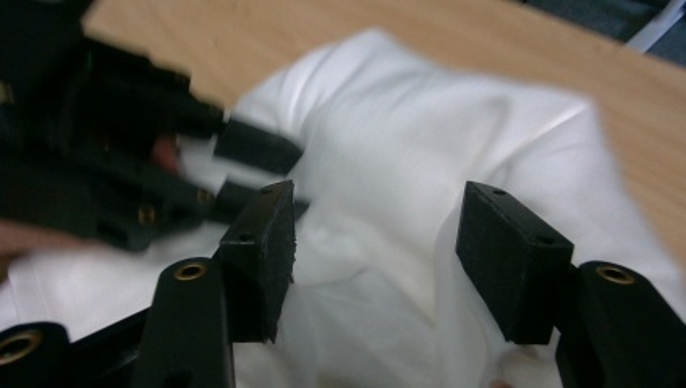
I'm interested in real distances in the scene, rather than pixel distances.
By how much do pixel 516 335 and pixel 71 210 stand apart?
0.446ft

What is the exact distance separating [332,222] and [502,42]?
245mm

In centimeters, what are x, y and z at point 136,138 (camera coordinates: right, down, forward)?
(-9.3, -2.5, 15.7)

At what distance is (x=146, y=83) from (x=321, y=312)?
12.8 centimetres

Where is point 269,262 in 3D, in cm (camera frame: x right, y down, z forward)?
(-1.5, 1.4, 7.3)

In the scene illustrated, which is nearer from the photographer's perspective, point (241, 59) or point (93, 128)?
point (93, 128)

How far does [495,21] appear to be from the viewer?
1.087 feet

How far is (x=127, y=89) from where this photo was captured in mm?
141

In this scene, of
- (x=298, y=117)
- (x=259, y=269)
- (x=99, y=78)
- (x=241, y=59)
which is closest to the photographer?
(x=259, y=269)

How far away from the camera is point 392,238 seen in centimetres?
18.1

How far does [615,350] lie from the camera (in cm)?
4.9

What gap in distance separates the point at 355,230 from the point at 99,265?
0.445 feet

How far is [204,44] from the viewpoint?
31.9 centimetres

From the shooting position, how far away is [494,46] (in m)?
0.31

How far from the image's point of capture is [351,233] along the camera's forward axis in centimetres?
18.6

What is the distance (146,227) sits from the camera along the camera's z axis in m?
0.12

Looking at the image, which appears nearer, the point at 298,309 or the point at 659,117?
the point at 298,309

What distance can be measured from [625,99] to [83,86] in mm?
344

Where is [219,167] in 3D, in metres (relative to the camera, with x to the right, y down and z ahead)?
(-0.064, -0.014, 0.182)

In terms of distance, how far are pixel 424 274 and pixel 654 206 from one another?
16.0 cm

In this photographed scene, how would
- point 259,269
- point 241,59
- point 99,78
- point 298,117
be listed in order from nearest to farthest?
point 259,269 → point 99,78 → point 298,117 → point 241,59

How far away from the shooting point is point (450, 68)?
11.48 inches

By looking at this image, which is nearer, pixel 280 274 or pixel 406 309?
pixel 280 274
